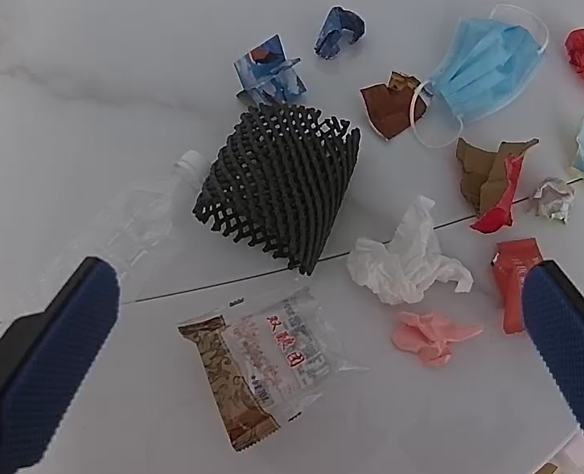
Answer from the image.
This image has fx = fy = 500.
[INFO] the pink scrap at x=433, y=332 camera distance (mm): 345
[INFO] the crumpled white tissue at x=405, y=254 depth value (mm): 368
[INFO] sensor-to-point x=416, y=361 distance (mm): 362
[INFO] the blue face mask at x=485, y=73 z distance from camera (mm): 413
